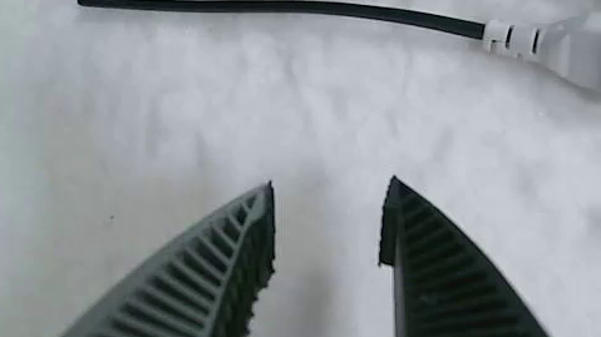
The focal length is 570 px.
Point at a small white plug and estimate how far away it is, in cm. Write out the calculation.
Position in the image: (590, 50)
Edge pixels: (591, 14), (600, 93)
Apparent size = √((600 - 591)² + (93 - 14)²) = 80 px
Physical size ≈ 2.0 cm
Distance = focal length · physical size / apparent size = 570 · 2.0 / 80 = 14.2 cm
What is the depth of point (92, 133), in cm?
17.7
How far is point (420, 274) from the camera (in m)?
0.098
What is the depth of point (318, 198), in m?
0.156
